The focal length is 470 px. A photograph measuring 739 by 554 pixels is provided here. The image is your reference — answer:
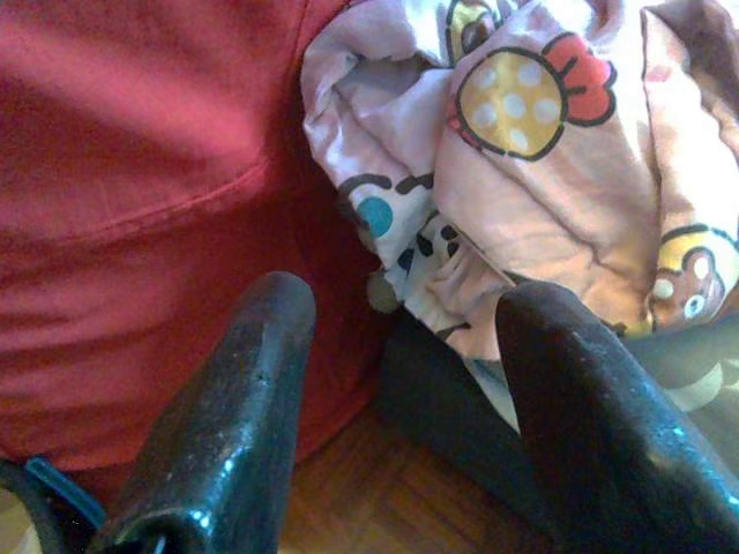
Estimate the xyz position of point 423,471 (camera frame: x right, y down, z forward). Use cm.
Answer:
(7.2, 25.3, 59.5)

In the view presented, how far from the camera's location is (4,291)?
0.702 feet

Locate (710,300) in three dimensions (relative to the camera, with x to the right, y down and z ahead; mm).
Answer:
(161, 11, 213)

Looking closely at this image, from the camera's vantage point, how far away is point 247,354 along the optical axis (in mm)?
67

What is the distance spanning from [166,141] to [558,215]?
203 mm

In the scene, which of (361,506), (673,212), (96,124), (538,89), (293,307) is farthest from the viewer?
(361,506)

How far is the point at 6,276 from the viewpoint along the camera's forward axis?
0.209m

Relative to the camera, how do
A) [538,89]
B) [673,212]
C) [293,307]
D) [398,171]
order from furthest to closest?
[398,171]
[538,89]
[673,212]
[293,307]

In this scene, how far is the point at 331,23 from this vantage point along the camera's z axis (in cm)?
28.8

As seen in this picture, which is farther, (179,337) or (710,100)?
(179,337)

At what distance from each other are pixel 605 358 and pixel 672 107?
226 mm

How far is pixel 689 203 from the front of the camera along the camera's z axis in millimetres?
217

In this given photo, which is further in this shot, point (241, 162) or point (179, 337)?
point (179, 337)

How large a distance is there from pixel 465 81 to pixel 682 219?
13.7 cm

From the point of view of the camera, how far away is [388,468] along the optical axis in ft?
1.957

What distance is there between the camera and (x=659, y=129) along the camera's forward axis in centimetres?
22.8

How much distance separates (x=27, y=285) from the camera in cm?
22.0

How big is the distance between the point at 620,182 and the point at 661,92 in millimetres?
51

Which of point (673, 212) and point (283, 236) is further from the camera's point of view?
point (283, 236)

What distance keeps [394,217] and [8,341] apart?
0.216m

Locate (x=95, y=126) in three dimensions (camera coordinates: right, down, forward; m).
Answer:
(-0.111, -0.061, 0.186)

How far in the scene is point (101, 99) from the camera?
0.181m

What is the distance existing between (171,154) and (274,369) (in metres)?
0.196
